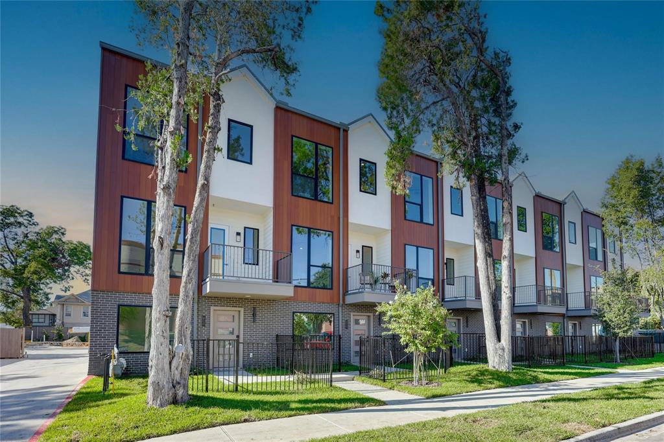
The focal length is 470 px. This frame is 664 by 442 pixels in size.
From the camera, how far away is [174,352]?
30.9 ft

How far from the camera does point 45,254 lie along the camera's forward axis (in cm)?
3625

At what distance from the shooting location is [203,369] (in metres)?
14.2

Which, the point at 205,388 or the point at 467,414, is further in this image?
the point at 205,388

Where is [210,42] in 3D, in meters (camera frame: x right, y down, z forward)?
(-3.11, -4.57, 12.10)

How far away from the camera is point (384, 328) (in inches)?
788

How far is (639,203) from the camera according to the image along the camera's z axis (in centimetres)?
2767

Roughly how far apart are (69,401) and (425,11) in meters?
15.9

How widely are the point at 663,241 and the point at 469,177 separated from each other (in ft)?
57.6

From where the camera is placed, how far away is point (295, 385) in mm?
12086

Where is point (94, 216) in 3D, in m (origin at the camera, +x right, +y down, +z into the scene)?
(-7.04, -0.14, 14.00)

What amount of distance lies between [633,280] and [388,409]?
2284 centimetres

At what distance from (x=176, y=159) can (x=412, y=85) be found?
34.9ft

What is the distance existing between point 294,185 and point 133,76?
6.68 m

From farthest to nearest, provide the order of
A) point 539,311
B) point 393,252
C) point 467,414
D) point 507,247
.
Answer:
point 539,311 > point 393,252 > point 507,247 > point 467,414

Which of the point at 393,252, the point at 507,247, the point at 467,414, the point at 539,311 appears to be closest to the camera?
the point at 467,414

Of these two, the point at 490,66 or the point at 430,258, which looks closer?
the point at 490,66

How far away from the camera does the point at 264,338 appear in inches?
661

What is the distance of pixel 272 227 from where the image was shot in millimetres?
17359

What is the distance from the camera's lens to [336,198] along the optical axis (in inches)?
762

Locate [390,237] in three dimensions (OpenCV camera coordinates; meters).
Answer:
(2.57, 0.72, 20.70)

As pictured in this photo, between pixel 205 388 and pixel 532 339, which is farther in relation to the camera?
pixel 532 339

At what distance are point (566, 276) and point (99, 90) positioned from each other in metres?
28.1
